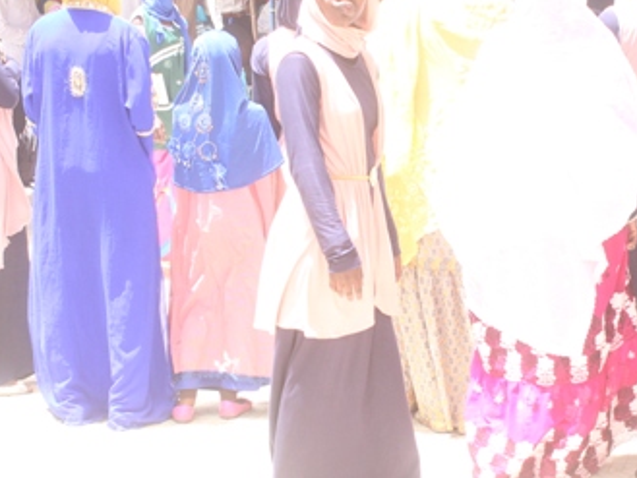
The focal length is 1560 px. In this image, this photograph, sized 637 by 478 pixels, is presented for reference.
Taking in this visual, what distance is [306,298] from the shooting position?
4548 mm

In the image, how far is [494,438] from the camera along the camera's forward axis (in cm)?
530

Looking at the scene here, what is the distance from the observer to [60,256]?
6.23 meters

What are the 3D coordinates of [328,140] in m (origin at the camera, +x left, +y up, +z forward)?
(-0.03, 0.29, 4.56)

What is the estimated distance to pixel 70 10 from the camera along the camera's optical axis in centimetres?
615

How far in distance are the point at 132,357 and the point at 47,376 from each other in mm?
392

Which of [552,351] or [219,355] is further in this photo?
[219,355]

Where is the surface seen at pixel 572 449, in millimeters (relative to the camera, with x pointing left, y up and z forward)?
(-865, -720, 5287)

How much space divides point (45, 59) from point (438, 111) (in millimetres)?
1564

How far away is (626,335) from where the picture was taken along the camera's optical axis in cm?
547

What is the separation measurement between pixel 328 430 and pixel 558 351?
913mm

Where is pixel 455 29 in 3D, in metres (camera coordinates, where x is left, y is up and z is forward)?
(-0.51, 0.77, 5.73)

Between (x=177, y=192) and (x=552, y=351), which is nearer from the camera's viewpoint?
(x=552, y=351)

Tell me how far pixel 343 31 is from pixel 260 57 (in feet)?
4.76

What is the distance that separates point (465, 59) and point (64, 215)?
171 cm

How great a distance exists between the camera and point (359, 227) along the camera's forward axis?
15.1 ft

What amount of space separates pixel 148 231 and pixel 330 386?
1.84 m

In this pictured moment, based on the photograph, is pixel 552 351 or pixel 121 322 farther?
pixel 121 322

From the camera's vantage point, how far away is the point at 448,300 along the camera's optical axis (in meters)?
5.94

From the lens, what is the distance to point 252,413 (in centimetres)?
643

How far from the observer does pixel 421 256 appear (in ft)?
19.3
